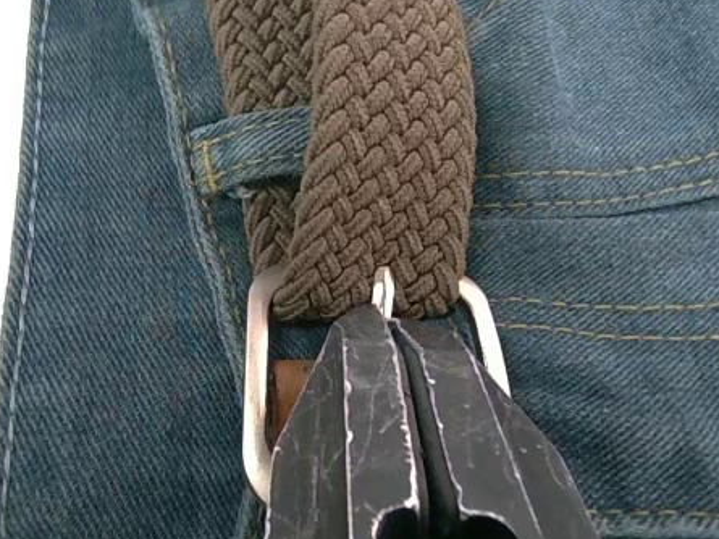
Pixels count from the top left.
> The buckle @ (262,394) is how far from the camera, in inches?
3.8in
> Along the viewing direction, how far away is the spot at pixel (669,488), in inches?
3.8in
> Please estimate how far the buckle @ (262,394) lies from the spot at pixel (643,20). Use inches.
4.6in
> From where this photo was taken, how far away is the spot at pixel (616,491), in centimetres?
9.6cm
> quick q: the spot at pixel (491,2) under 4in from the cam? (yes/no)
no
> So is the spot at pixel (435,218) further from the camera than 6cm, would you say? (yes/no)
yes
